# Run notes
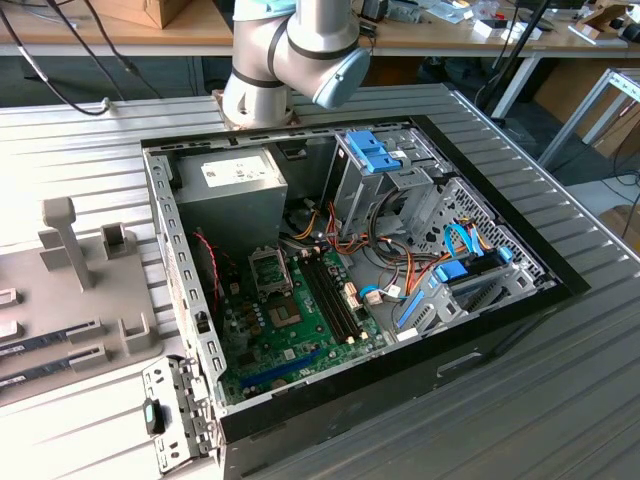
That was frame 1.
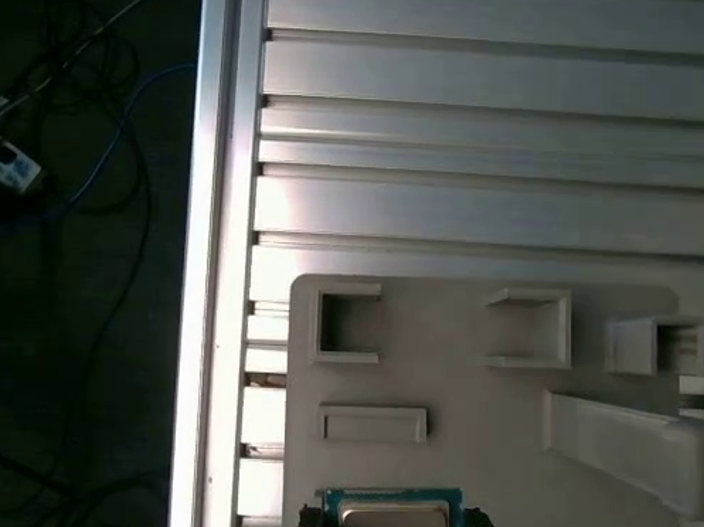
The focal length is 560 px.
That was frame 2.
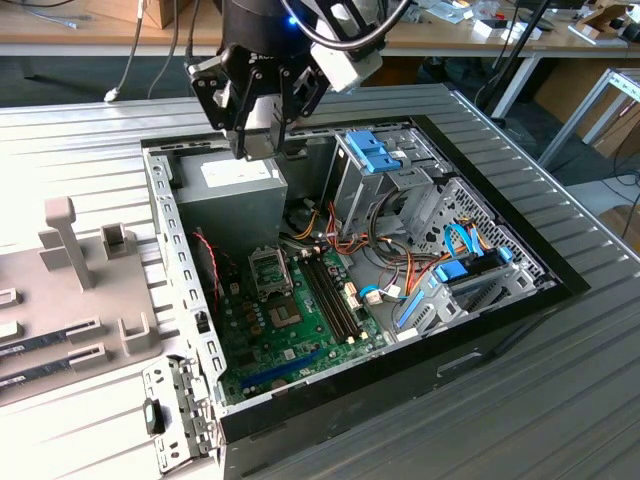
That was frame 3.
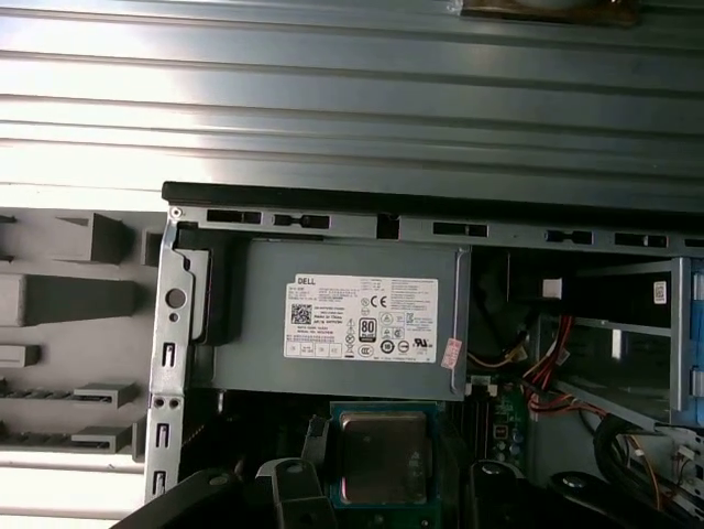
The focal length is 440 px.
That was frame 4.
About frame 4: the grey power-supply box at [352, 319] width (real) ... 7.7 centimetres
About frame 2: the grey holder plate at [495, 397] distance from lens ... 30.9 centimetres
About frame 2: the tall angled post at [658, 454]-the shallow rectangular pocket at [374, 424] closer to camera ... The tall angled post
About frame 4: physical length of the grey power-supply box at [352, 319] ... 11.4 centimetres
